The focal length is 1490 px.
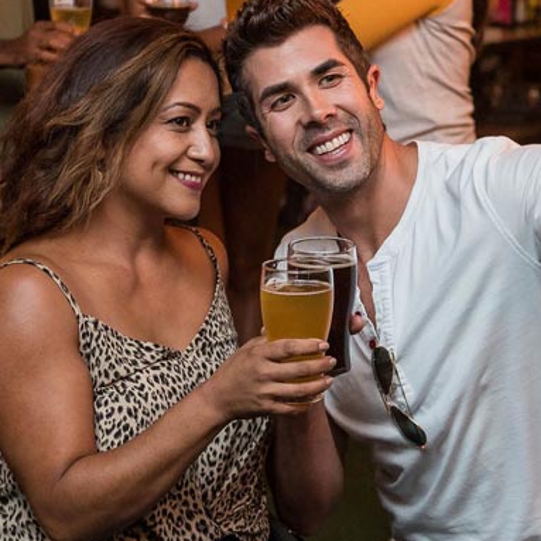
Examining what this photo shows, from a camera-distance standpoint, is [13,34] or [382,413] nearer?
[382,413]

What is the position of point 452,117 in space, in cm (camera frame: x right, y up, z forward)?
(40, 34, 328)

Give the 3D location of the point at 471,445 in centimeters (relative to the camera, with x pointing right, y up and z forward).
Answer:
(26, -23, 198)

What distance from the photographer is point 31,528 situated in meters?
1.91

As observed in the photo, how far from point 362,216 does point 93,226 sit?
0.37 metres

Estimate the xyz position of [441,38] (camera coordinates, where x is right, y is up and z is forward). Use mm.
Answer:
(367, 498, 3194)

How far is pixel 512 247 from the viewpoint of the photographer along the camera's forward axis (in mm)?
1944

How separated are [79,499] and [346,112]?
63cm

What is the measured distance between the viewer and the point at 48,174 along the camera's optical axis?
2030 mm

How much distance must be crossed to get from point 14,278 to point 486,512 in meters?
0.69

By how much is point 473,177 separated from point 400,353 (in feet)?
0.84

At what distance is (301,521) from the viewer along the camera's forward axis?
2.11m

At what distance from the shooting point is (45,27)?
2.98 metres

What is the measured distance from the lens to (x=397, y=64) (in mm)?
3189

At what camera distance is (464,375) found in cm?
195

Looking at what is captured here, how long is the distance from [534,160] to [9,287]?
69 cm

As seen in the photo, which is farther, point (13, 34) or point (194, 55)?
point (13, 34)

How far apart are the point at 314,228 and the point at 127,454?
1.81 feet

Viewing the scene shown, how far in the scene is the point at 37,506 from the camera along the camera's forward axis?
1.81 metres

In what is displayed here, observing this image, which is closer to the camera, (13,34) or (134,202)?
(134,202)

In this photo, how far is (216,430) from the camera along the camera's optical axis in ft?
5.63
